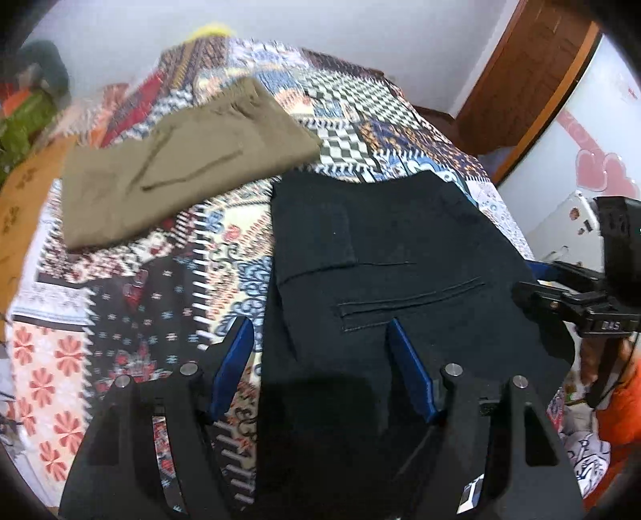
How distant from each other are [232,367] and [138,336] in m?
0.134

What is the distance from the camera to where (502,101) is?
125.8cm

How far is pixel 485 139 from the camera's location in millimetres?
1552

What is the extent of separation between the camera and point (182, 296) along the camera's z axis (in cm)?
16.2

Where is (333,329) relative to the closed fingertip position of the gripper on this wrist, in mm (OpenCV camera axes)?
(7, 3, -5)

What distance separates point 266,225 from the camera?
0.203 meters

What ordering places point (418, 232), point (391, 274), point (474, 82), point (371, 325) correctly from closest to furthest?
point (371, 325), point (391, 274), point (418, 232), point (474, 82)

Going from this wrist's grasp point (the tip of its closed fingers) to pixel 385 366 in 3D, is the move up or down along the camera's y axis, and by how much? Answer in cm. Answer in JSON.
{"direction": "down", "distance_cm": 2.1}

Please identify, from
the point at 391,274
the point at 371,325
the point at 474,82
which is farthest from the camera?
the point at 474,82

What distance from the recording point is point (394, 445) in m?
0.094

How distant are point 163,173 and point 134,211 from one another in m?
0.052

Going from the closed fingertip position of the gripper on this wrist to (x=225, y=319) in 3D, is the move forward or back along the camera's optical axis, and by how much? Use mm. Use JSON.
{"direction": "forward", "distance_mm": 23}

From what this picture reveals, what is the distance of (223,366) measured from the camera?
0.245ft

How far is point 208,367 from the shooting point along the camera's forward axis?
0.073 m

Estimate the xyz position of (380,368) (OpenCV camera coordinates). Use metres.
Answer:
(0.030, 0.057, 0.115)

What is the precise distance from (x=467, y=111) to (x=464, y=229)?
7.441 ft

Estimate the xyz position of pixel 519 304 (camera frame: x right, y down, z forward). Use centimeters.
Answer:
(15.1, 3.5, 14.1)

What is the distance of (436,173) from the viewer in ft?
1.073

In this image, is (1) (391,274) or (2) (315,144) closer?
(1) (391,274)

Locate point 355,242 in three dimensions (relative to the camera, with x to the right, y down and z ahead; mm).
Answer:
(21, -10, 156)

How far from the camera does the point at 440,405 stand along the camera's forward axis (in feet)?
0.194

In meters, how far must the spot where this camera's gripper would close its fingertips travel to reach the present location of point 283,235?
0.059

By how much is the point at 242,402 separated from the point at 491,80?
2.415 m

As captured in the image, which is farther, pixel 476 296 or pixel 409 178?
pixel 409 178

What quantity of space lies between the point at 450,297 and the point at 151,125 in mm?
467

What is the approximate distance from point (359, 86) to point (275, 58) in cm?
22.3

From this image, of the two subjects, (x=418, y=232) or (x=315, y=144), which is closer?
(x=418, y=232)
